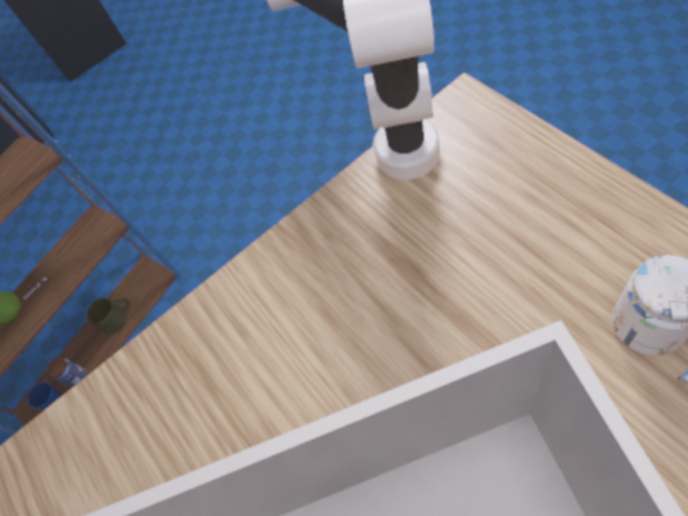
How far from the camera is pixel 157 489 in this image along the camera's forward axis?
41.3cm

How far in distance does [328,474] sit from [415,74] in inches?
15.76

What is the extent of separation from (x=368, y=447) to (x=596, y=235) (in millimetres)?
380

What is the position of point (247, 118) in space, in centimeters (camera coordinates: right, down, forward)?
(-35.1, -50.6, 205.3)

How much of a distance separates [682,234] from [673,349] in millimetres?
147

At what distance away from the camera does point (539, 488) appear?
1.859 feet

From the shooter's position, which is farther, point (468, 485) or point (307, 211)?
point (307, 211)

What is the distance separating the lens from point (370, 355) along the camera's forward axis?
0.662 meters

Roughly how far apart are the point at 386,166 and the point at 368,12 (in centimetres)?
28.3

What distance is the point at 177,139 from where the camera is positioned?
81.54 inches

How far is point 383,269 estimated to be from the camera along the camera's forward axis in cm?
70.9

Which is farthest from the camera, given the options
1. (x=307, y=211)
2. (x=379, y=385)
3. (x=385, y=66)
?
(x=307, y=211)

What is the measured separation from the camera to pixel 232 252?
5.877ft

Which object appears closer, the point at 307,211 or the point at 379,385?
the point at 379,385

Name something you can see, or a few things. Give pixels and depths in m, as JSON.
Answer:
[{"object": "jar", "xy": [663, 304], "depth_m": 0.530}]

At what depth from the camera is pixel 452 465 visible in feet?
1.934

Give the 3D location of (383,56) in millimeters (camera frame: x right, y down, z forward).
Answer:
(36, -183, 511)

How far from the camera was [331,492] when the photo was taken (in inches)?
23.12
